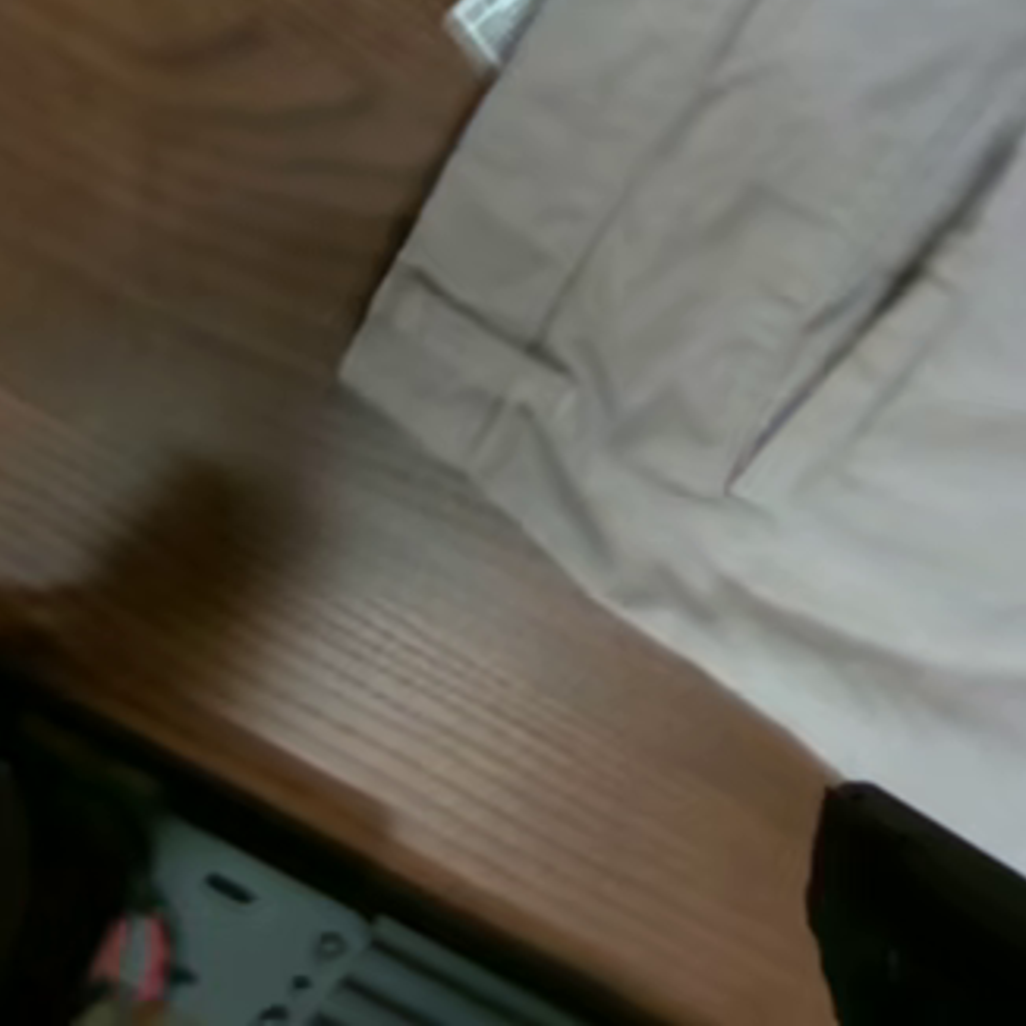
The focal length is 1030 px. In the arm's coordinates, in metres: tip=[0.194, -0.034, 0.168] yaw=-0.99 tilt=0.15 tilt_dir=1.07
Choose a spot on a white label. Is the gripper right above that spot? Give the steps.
White label: at (495, 7)
Going straight down, the gripper lands at: (473, 370)
Offset right in the image ≈ 0.004 m
Offset up in the image ≈ 0.087 m
Image right, in the arm's axes = (cos(yaw), sin(yaw)) = (cos(-0.99), sin(-0.99)) = (0.549, -0.836)
Image up, in the arm's axes = (-sin(yaw), cos(yaw)) = (0.836, 0.549)
Move = offset right × image right + offset up × image up = 0.004 × (0.549, -0.836) + 0.087 × (0.836, 0.549) = (0.075, 0.044) m
New position = tip + move = (0.194, -0.034) + (0.075, 0.044) = (0.269, 0.010) m
Distance to move = √(0.075² + 0.044²) = 0.087 m
Lined up (within 0.02 m)? 0.087 ≥ 0.02, so no
